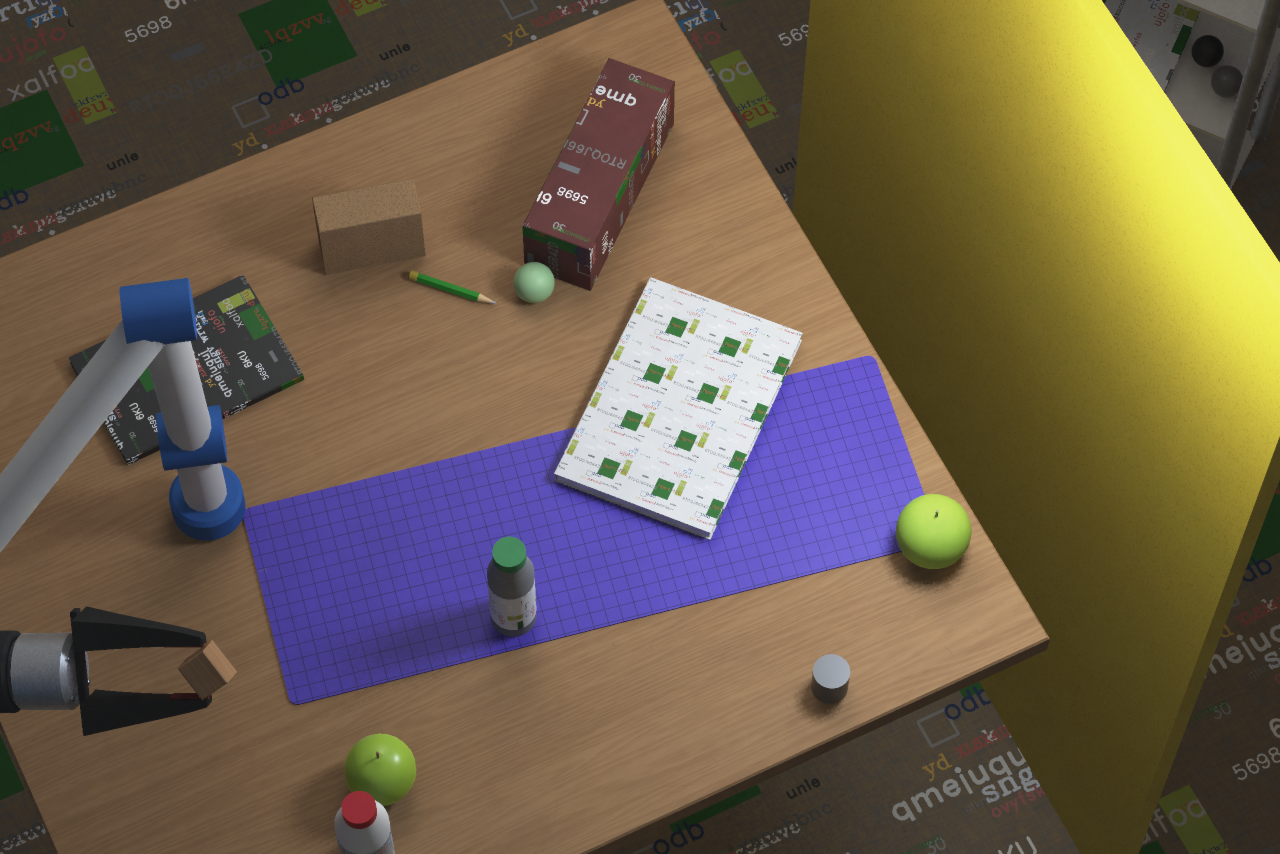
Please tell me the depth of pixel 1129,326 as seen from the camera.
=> 3.13 meters
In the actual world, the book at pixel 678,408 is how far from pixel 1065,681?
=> 0.77 meters
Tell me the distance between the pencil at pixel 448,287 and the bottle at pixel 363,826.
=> 0.61 meters
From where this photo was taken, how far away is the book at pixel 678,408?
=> 3.19 meters
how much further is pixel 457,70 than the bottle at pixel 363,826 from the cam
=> 1.59 meters
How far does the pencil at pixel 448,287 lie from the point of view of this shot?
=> 3.26 meters
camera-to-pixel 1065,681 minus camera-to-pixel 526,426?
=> 0.55 meters
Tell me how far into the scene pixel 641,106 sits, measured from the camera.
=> 3.28 meters
